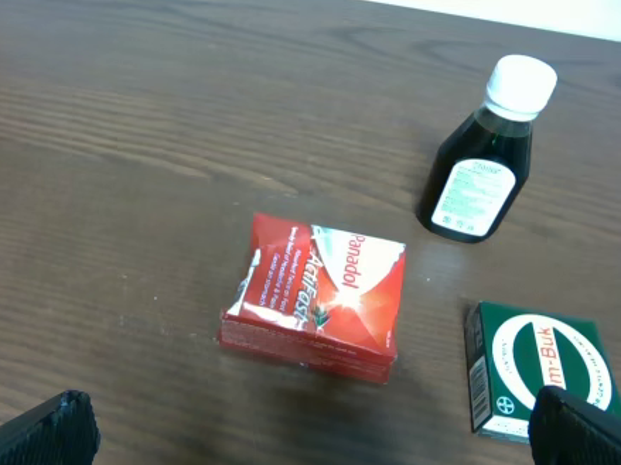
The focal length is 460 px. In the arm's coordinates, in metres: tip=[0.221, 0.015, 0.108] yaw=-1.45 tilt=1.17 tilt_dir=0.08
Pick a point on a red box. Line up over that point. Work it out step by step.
Red box: pixel (313, 314)
Going straight down, the gripper lands: below the picture
Offset right in the picture ≈ 0.015 m
Offset up in the picture ≈ 0.083 m
Picture right, in the arm's axes = (cos(yaw), sin(yaw)) = (cos(-1.45), sin(-1.45)) = (0.121, -0.993)
Picture up, in the arm's axes = (-sin(yaw), cos(yaw)) = (0.993, 0.121)
Move = offset right · picture right + offset up · picture up = 0.015 · (0.121, -0.993) + 0.083 · (0.993, 0.121) = (0.084, -0.005) m
New position = tip + move = (0.221, 0.015) + (0.084, -0.005) = (0.305, 0.010) m
Length of the move = √(0.084² + (-0.005)²) = 0.084 m
Already lined up (within 0.02 m)? 0.084 ≥ 0.02, so no
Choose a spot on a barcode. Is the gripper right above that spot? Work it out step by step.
Barcode: pixel (478, 390)
Going straight down, the gripper lands: below the picture
Offset right in the picture ≈ 0.098 m
Offset up in the picture ≈ 0.058 m
Picture right, in the arm's axes = (cos(yaw), sin(yaw)) = (cos(-1.45), sin(-1.45)) = (0.121, -0.993)
Picture up, in the arm's axes = (-sin(yaw), cos(yaw)) = (0.993, 0.121)
Move = offset right · picture right + offset up · picture up = 0.098 · (0.121, -0.993) + 0.058 · (0.993, 0.121) = (0.069, -0.090) m
New position = tip + move = (0.221, 0.015) + (0.069, -0.090) = (0.290, -0.075) m
Length of the move = √(0.069² + (-0.090)²) = 0.113 m
Lined up (within 0.02 m)? 0.113 ≥ 0.02, so no
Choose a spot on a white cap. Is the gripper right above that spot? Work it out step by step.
White cap: pixel (522, 79)
Going straight down, the gripper lands: below the picture
Offset right in the picture ≈ 0.111 m
Offset up in the picture ≈ 0.177 m
Picture right, in the arm's axes = (cos(yaw), sin(yaw)) = (cos(-1.45), sin(-1.45)) = (0.121, -0.993)
Picture up, in the arm's axes = (-sin(yaw), cos(yaw)) = (0.993, 0.121)
Move = offset right · picture right + offset up · picture up = 0.111 · (0.121, -0.993) + 0.177 · (0.993, 0.121) = (0.189, -0.089) m
New position = tip + move = (0.221, 0.015) + (0.189, -0.089) = (0.410, -0.074) m
Length of the move = √(0.189² + (-0.089)²) = 0.209 m
Lined up (within 0.02 m)? 0.209 ≥ 0.02, so no
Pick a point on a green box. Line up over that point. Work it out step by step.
Green box: pixel (532, 349)
Going straight down, the gripper lands: below the picture
Offset right in the picture ≈ 0.123 m
Offset up in the picture ≈ 0.073 m
Picture right, in the arm's axes = (cos(yaw), sin(yaw)) = (cos(-1.45), sin(-1.45)) = (0.121, -0.993)
Picture up, in the arm's axes = (-sin(yaw), cos(yaw)) = (0.993, 0.121)
Move = offset right · picture right + offset up · picture up = 0.123 · (0.121, -0.993) + 0.073 · (0.993, 0.121) = (0.087, -0.113) m
New position = tip + move = (0.221, 0.015) + (0.087, -0.113) = (0.308, -0.098) m
Length of the move = √(0.087² + (-0.113)²) = 0.143 m
Already lined up (within 0.02 m)? 0.143 ≥ 0.02, so no
